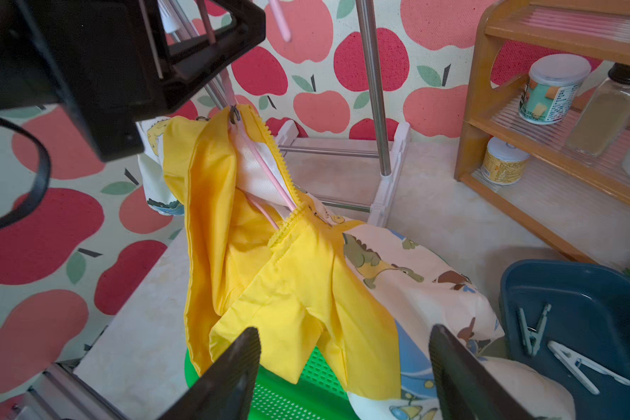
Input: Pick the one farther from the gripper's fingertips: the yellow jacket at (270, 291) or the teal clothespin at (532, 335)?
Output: The teal clothespin
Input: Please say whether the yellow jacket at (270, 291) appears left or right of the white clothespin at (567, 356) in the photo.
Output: Left
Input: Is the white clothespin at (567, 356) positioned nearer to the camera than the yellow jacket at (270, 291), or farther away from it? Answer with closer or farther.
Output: Farther
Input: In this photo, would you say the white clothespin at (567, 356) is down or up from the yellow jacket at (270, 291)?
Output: Down
